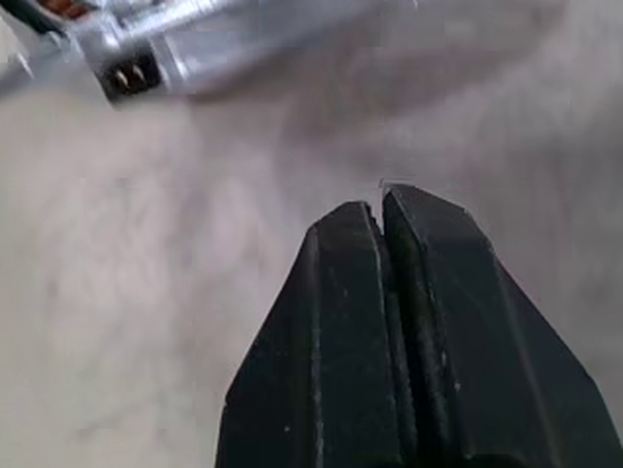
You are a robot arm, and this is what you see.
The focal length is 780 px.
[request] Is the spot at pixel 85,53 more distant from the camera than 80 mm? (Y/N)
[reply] Y
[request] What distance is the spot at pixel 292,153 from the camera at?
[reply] I'd estimate 20.3 cm.
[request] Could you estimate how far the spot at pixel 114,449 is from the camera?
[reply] I'd estimate 18.1 cm.
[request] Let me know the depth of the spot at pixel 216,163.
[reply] It's roughly 20.5 cm from the lens.
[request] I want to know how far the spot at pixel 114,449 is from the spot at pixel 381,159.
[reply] ~9.5 cm
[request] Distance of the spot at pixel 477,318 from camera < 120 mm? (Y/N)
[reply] Y
